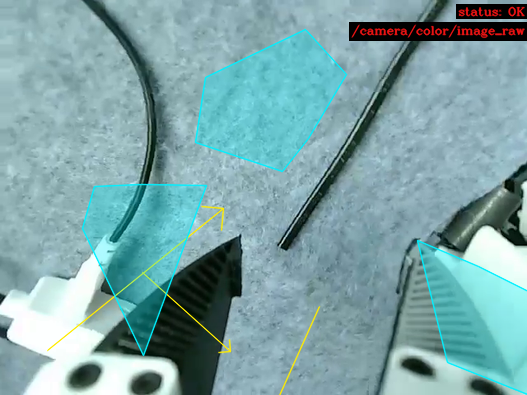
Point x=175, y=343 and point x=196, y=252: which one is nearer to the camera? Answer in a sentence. The closer one is point x=175, y=343.
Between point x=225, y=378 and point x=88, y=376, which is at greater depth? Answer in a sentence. That would be point x=225, y=378.
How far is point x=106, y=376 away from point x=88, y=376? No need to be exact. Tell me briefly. Around 5 millimetres, point to point.
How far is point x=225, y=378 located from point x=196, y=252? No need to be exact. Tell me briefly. Just about 90 millimetres.
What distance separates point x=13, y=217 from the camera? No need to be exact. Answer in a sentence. The camera is 166 millimetres from point x=13, y=217.
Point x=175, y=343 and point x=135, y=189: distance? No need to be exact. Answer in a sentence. It comes to 92 millimetres.
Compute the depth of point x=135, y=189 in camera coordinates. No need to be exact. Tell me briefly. Maybe 161 millimetres.
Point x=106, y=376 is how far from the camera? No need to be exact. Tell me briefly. Looks like 71 millimetres.
